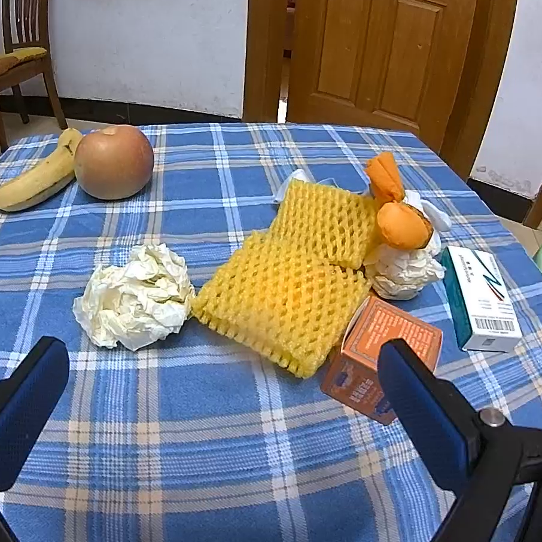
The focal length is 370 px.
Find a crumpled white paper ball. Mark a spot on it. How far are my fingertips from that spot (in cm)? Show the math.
Where the fingertips would meet: at (225, 330), depth: about 13.1 cm
Crumpled white paper ball: at (136, 295), depth: about 19.3 cm
Forward = object depth - fingertip depth = 19.3 - 13.1 = 6.2 cm
Right of the fingertips: about -4.8 cm
Down from the fingertips: about -0.2 cm
Total distance = sqrt(forward^2 + right^2 + down^2) = sqrt(6.2^2 + (-4.8)^2 + (-0.2)^2) = 7.8 cm
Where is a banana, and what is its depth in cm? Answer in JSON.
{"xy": [33, 182], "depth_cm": 29.7}
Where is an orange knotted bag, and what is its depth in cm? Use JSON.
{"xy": [401, 221], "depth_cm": 19.4}
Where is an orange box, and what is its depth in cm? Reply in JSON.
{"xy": [372, 327], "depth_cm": 17.2}
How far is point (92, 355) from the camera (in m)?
0.20
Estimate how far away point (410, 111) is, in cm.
141.6
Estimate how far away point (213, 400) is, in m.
0.18
